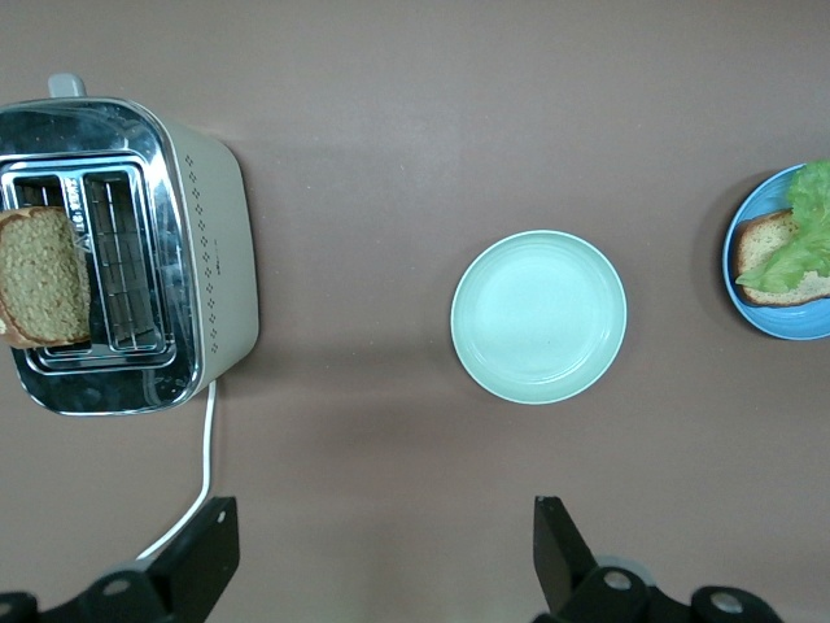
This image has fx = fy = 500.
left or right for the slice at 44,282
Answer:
left
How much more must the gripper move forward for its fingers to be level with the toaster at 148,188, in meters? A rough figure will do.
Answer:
0.23
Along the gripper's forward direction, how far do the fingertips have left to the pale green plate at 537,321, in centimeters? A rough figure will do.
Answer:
42
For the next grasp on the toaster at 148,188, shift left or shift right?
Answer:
left
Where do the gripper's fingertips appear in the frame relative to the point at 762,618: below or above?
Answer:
Above.
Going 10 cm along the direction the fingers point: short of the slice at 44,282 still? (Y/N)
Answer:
Y.
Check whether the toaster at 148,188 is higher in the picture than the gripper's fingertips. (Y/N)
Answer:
Y.
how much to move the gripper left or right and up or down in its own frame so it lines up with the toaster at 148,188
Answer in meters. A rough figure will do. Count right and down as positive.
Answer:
[-0.20, -0.14]
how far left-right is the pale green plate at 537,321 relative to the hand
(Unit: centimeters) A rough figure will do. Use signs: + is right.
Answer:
+15
